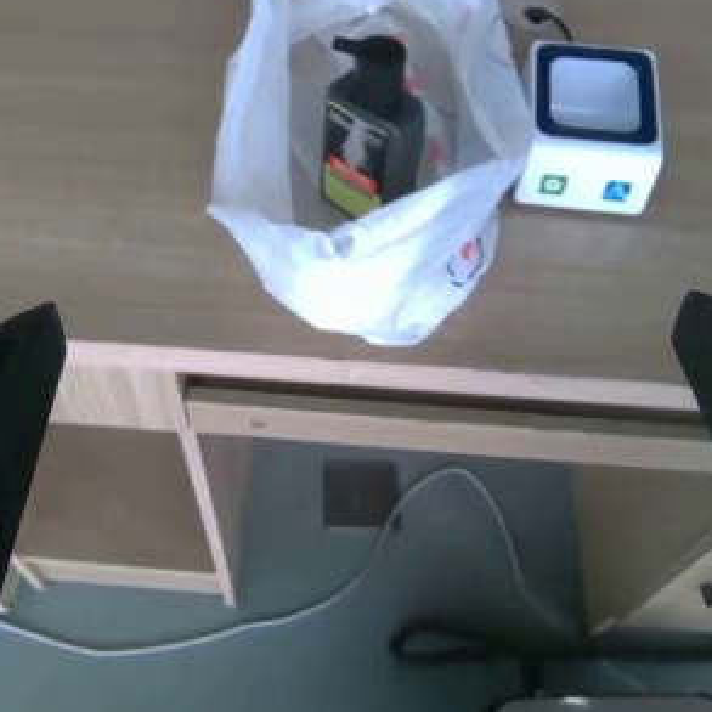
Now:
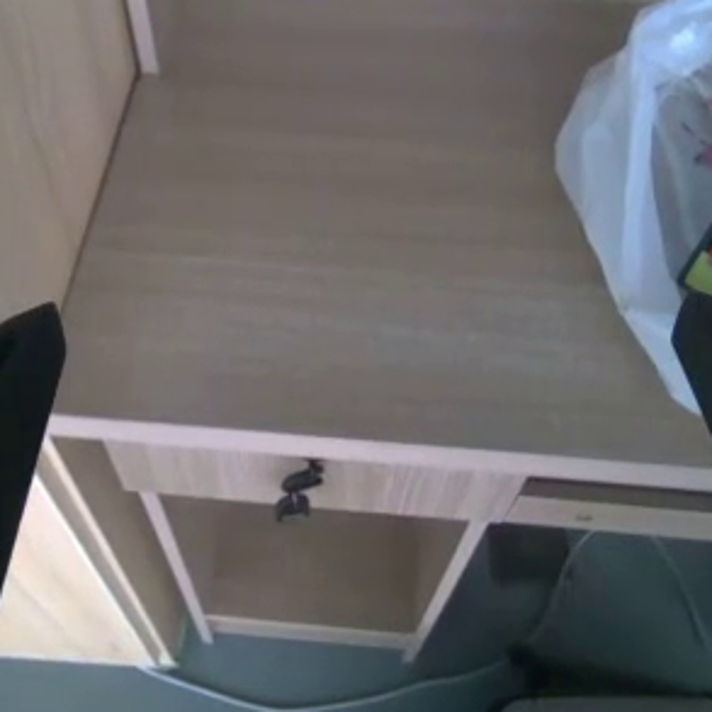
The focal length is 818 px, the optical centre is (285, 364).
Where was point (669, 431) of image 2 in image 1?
[271, 325]
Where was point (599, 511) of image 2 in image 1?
[266, 414]
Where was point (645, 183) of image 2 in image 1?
[255, 96]
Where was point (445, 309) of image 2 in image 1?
[99, 221]
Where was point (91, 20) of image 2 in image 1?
out of view
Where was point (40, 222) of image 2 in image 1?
out of view
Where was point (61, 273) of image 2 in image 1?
out of view
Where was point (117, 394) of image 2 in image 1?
out of view
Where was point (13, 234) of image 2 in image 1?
out of view
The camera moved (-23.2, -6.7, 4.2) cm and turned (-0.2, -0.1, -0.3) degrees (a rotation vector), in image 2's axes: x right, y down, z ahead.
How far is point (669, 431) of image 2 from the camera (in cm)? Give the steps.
In image 1: (271, 325)
Lens distortion: small
With the camera's turn undone = (271, 325) rotated by (0.2, 0.1, 0.3) degrees = (273, 322)
Parallax in x = 273 − 669 = -396 px
Pixels from centre = 273 − 285 = -12 px
Depth = (focal length × move right − pixels from centre × move ahead) ÷ parallax = (818 × (-23.2) − (-12) × 4.2) ÷ (-396) = (-18977.6 − (-50.4)) ÷ (-396) = -18927.2 ÷ (-396) = 47.8 cm
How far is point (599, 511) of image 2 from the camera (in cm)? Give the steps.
In image 1: (266, 414)
Lens distortion: small
With the camera's turn undone = (266, 414) rotated by (0.2, 0.1, 0.3) degrees = (267, 411)
Parallax in x = 267 − 599 = -332 px
Pixels from centre = 267 − 285 = -18 px
Depth = (focal length × move right − pixels from centre × move ahead) ÷ parallax = (818 × (-23.2) − (-18) × 4.2) ÷ (-332) = (-18977.6 − (-75.6)) ÷ (-332) = -18902 ÷ (-332) = 56.9 cm
